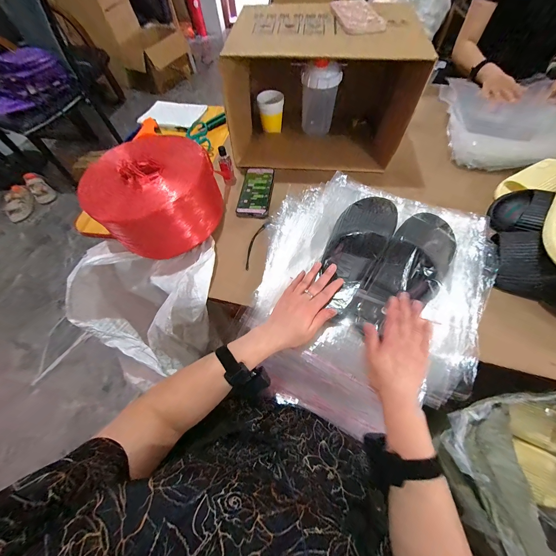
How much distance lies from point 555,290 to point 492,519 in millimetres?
396

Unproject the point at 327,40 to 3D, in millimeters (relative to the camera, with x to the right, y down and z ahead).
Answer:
(100, -482, 502)

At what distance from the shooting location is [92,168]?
1.669 ft

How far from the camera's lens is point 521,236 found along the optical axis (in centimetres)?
47.9

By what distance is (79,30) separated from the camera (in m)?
1.727

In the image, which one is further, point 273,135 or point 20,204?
point 20,204

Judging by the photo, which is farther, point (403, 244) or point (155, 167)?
point (155, 167)

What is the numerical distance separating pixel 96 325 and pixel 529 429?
1000mm

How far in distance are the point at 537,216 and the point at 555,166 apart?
0.510 feet

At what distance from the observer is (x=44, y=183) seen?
1460 mm

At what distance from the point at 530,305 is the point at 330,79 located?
0.652 metres

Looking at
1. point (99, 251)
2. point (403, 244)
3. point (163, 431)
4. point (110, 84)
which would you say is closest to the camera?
point (163, 431)

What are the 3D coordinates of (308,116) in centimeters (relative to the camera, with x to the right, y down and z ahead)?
(8.4, -44.8, 68.6)

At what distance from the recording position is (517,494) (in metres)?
0.426

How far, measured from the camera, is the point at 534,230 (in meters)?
0.473

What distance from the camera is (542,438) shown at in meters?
0.534

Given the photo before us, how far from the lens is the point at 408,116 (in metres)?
0.543

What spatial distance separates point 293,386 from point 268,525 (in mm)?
260

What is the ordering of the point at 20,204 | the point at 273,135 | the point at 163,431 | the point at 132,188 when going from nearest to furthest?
the point at 163,431 → the point at 132,188 → the point at 273,135 → the point at 20,204

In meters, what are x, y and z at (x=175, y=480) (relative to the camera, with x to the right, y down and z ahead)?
(-0.089, 0.176, 0.215)

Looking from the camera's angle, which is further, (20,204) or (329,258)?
(20,204)

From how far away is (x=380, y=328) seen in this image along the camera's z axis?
1.373ft

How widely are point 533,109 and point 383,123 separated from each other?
0.434 m
